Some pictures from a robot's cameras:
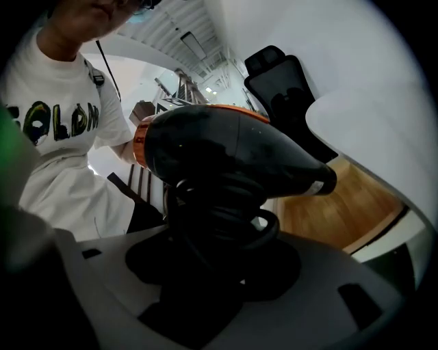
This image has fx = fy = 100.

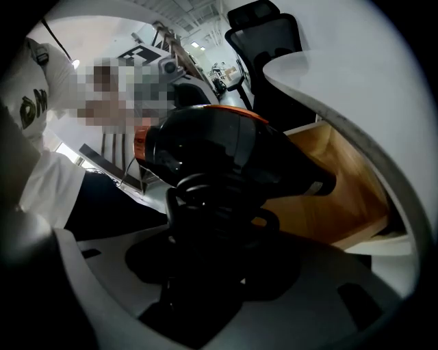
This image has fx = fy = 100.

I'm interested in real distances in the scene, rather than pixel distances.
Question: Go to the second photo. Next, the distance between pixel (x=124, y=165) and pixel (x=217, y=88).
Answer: 3291 millimetres.

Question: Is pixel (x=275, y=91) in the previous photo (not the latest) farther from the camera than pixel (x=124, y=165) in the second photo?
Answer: No.

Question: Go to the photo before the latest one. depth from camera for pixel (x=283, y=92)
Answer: 666 millimetres.

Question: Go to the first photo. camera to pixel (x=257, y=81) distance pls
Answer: 702 millimetres.

